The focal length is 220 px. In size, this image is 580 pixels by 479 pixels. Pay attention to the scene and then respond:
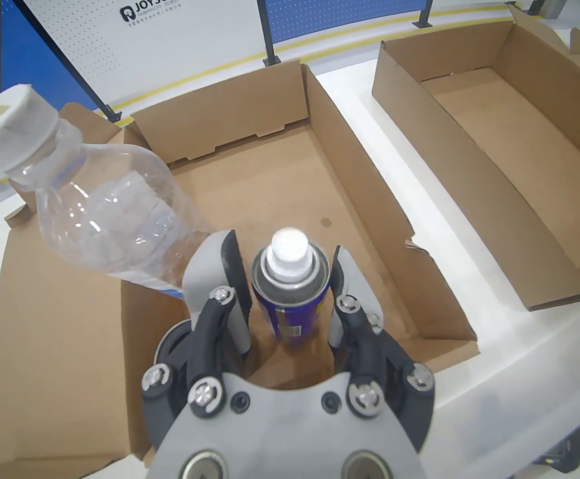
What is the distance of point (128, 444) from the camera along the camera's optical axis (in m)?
0.120

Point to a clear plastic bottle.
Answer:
[103, 213]

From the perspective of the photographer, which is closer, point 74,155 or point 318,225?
point 74,155

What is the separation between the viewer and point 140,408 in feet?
0.442

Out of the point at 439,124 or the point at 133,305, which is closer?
the point at 133,305

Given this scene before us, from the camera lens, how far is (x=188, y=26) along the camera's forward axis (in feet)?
4.840

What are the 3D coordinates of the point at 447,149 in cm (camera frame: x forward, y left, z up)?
(20.3, -15.8, 9.6)

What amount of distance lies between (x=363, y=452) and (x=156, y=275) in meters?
0.122

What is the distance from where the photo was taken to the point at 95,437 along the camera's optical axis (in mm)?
129

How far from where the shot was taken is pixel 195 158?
292 millimetres

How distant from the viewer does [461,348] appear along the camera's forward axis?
0.118m

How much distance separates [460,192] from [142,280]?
0.281 metres

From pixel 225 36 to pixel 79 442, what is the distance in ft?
7.704

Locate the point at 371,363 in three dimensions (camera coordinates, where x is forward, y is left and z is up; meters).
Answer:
(0.070, -0.028, -0.037)

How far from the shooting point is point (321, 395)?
0.061 meters

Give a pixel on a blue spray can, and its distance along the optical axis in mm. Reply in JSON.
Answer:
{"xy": [290, 300], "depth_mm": 102}

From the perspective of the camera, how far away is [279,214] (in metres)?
0.242

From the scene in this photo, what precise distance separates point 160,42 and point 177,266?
224.9 cm

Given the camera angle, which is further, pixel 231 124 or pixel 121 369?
pixel 231 124
